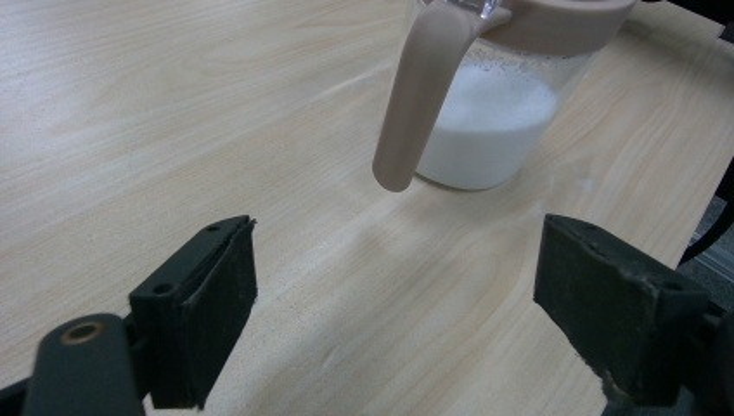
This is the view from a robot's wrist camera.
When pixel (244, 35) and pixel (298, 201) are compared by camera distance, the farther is pixel (244, 35).
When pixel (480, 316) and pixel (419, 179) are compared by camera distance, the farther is pixel (419, 179).
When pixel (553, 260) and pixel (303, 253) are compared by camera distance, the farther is pixel (303, 253).
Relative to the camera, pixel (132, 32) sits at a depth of 22.9 centimeters.
